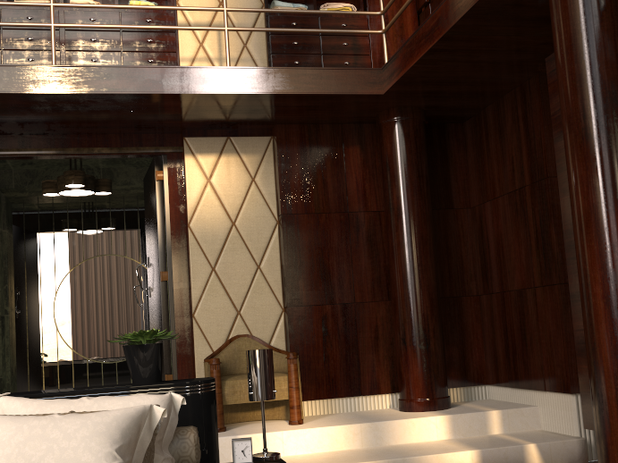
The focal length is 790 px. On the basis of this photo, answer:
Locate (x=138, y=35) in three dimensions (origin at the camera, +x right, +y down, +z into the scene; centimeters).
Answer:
(-114, -131, 533)

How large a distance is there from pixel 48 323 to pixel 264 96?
10.6ft

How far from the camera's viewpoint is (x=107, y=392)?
110 inches

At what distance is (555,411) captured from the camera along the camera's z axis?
4.55 m

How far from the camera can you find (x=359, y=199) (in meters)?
5.35

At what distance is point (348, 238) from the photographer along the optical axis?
5294 millimetres

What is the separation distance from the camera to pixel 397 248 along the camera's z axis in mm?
5030

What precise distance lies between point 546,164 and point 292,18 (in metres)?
2.13

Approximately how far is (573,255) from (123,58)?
3188 millimetres

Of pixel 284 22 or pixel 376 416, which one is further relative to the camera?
pixel 284 22

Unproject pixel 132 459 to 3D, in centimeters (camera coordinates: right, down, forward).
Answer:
(-49, 63, 218)

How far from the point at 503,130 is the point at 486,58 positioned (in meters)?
0.83

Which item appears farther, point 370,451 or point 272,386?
point 370,451

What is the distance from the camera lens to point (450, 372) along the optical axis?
533 centimetres

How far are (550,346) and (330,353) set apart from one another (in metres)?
1.40

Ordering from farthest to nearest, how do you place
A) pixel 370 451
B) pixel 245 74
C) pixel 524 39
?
1. pixel 245 74
2. pixel 370 451
3. pixel 524 39

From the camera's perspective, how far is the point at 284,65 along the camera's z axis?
5531 mm

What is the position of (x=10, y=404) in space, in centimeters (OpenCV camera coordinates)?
(-96, 56, 254)

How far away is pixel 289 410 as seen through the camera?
488 centimetres

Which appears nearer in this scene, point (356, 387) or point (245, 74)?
point (245, 74)

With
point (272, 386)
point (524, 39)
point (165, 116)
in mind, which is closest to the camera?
point (272, 386)

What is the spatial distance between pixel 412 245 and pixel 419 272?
0.17m

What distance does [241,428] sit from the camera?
463 centimetres
